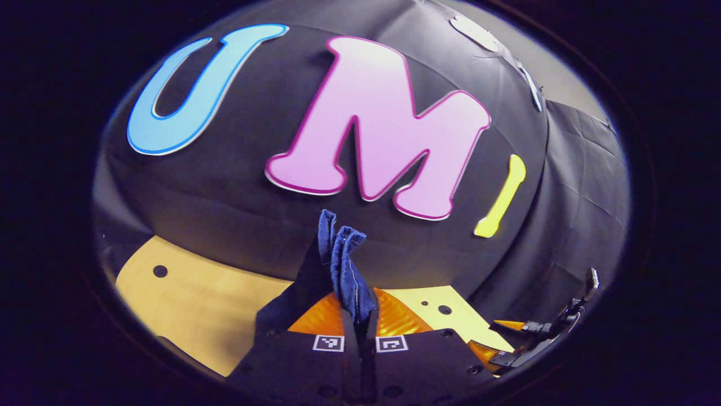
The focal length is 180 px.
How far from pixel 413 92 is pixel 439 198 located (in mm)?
226

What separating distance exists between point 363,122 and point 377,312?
24.9 centimetres

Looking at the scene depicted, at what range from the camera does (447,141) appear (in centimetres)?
27.1

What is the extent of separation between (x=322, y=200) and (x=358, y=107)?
171 millimetres

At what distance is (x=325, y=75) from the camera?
0.19 meters

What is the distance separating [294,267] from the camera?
37.8 centimetres

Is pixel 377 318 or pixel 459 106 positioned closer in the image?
pixel 377 318

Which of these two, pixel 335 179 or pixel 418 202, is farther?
pixel 418 202

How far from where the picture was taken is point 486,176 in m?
0.34

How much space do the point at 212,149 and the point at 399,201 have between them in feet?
1.09

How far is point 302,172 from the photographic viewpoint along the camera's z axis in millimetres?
251

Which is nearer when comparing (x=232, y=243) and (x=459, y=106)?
(x=459, y=106)

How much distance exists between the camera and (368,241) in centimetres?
35.8

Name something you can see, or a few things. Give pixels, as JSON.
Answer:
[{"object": "table", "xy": [186, 304]}]

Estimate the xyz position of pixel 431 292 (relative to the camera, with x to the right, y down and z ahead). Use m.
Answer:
(0.254, 0.348, 0.532)

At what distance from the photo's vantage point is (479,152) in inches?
12.11

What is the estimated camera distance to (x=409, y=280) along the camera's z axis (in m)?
0.48

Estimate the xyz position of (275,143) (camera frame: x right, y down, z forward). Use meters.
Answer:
(-0.121, -0.101, 0.223)
